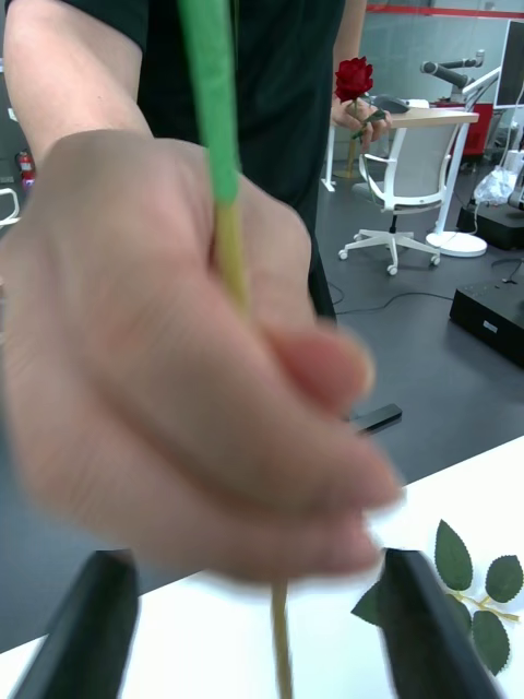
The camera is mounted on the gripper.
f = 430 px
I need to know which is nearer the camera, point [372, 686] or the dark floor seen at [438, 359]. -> point [372, 686]
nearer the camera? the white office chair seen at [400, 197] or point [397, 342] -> point [397, 342]
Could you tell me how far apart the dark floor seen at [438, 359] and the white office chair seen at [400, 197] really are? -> ~1.27 meters
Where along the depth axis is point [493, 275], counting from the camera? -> ~2.97 meters
